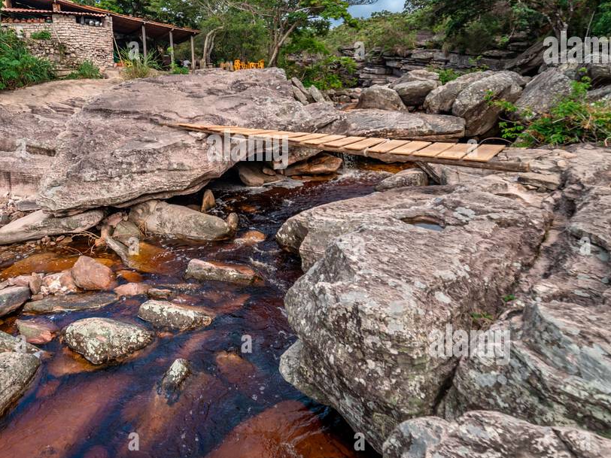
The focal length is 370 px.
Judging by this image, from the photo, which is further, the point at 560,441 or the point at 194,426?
the point at 194,426

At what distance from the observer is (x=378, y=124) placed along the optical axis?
9655 millimetres

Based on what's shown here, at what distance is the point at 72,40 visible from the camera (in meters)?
14.1

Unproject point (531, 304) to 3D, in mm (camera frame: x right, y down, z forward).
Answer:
(1285, 409, 2507)

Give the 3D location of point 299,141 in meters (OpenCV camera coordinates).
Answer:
(-0.15, -1.50, 6.16)

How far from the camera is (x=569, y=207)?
163 inches

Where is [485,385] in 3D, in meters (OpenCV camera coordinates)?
(0.93, 0.81, 2.31)

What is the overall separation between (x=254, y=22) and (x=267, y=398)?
1874 cm

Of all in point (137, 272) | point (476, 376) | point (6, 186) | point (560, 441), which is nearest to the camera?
point (560, 441)

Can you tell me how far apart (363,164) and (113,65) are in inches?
520

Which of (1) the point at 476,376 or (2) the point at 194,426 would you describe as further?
(2) the point at 194,426

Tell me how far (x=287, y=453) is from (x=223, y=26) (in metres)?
19.6

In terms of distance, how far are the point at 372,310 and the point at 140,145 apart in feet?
17.9

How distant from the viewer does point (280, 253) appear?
5757 mm

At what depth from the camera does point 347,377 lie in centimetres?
264

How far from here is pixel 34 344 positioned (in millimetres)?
3670

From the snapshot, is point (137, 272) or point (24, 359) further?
point (137, 272)

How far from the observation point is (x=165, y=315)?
4.11 metres

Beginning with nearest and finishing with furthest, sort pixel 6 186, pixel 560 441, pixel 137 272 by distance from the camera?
pixel 560 441, pixel 137 272, pixel 6 186

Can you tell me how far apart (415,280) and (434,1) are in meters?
17.9

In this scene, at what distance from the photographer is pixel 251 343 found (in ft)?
13.1

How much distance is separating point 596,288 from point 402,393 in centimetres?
137

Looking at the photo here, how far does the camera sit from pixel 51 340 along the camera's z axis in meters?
3.75
